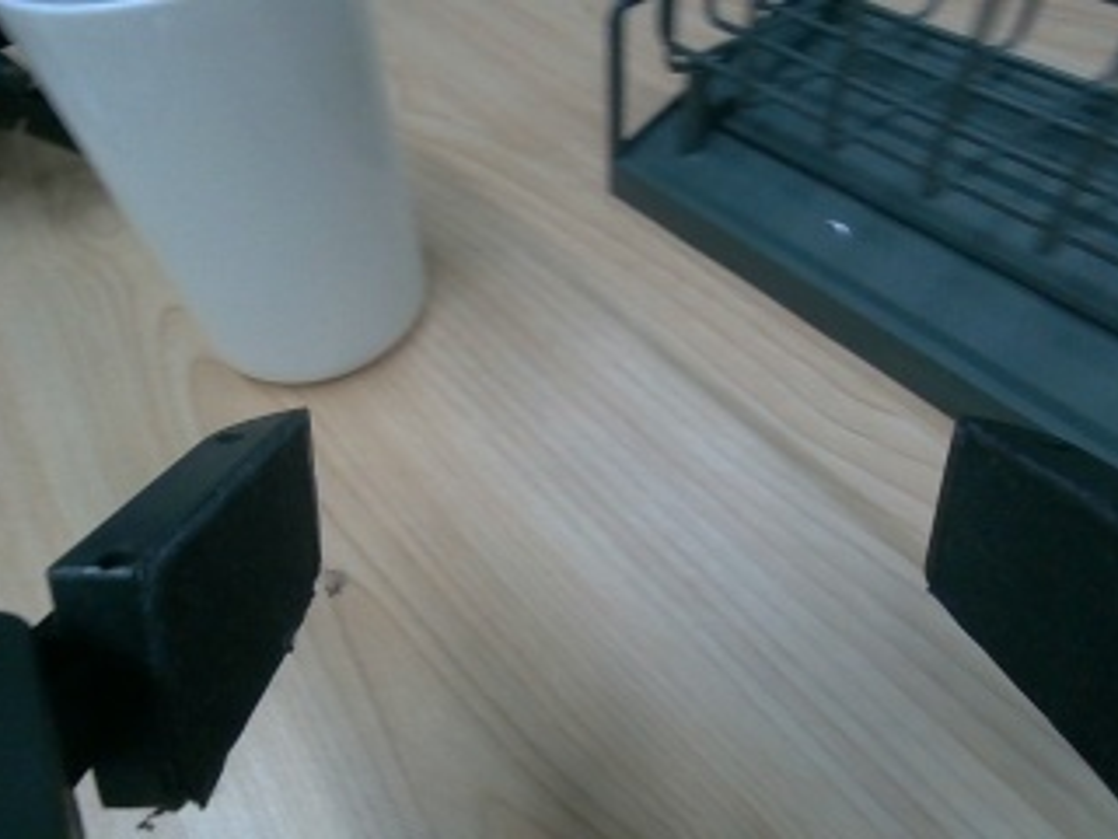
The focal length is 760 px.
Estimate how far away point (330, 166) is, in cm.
16.5
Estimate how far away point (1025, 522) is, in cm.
7.7
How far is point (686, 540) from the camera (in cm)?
17.0
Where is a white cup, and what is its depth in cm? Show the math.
Pixel: (239, 173)
Edge pixels: (127, 215), (376, 54)
Span in pixels = sqrt((376 - 127)^2 + (215 - 54)^2) = 297 px
Physical span: about 6.6 cm
Distance from the camera = focal length * physical span / span in pixels = 760 * 6.6 / 297 = 16.9 cm
